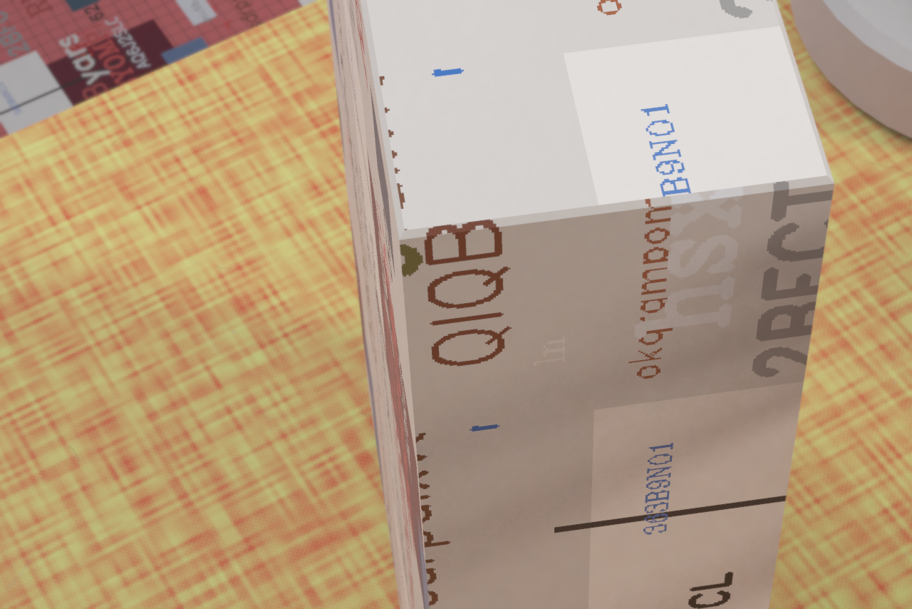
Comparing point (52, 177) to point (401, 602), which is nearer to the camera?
point (401, 602)

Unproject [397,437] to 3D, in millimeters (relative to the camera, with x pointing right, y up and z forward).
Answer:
(-10, -24, 411)

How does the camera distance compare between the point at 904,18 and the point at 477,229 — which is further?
the point at 904,18

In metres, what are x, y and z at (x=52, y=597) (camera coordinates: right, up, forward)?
(-0.108, -0.078, 0.613)

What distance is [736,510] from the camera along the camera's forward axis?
0.350m

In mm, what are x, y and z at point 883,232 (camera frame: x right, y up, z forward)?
(126, 21, 679)

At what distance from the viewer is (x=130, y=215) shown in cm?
69.2

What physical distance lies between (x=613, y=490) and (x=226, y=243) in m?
0.359

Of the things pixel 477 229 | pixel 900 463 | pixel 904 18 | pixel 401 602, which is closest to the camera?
pixel 477 229

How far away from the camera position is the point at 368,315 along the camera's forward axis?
519 millimetres

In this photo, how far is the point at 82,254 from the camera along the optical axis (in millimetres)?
684

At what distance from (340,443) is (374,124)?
1.069 feet

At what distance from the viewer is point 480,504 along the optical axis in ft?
1.109

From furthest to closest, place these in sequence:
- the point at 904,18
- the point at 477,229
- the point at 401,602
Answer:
the point at 904,18
the point at 401,602
the point at 477,229

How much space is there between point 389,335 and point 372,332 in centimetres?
12.4

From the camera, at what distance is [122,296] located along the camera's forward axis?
2.211ft

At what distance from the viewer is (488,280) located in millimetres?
296

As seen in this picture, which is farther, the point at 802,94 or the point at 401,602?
the point at 401,602

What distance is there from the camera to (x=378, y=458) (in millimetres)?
631

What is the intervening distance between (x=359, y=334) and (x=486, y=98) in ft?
1.201

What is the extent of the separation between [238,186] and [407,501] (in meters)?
0.306

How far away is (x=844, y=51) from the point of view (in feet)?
2.280

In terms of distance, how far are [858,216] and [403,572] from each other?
0.235m
